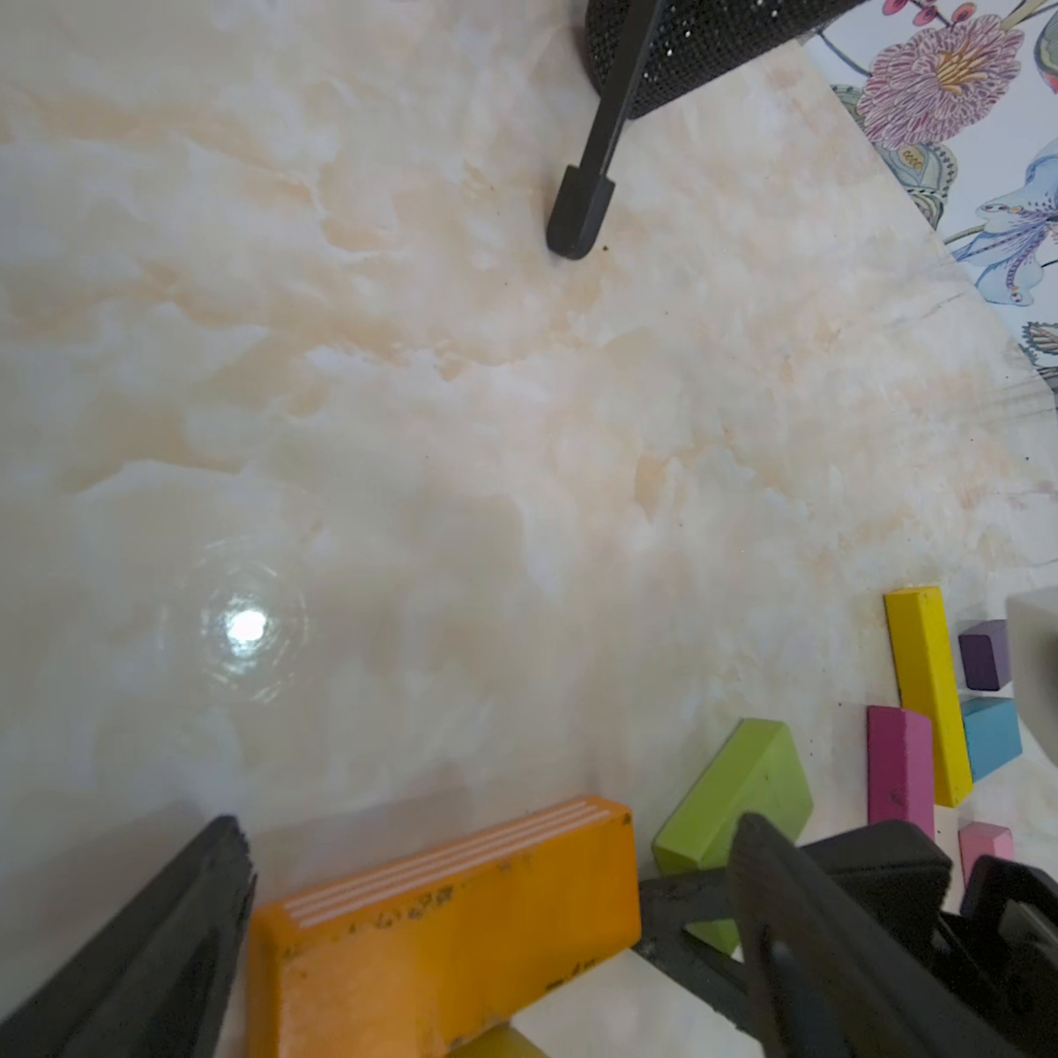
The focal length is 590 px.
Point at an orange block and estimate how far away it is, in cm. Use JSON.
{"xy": [397, 960], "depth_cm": 10.1}
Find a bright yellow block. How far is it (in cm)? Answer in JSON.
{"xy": [920, 637], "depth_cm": 27.4}
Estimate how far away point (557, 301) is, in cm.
17.2
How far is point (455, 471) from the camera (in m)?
0.143
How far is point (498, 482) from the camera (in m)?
0.150
